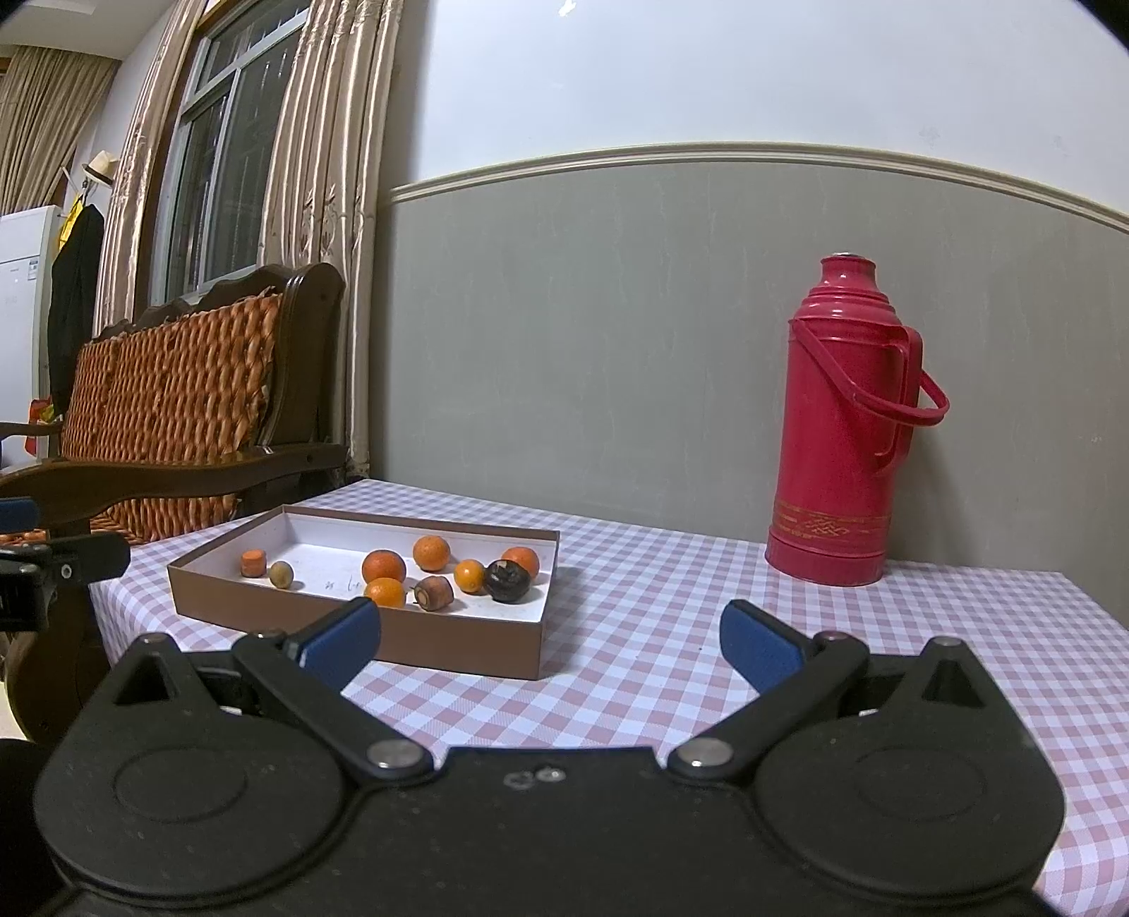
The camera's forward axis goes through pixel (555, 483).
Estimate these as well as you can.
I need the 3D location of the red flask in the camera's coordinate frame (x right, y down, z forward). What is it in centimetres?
31.8, -10.6, 47.6
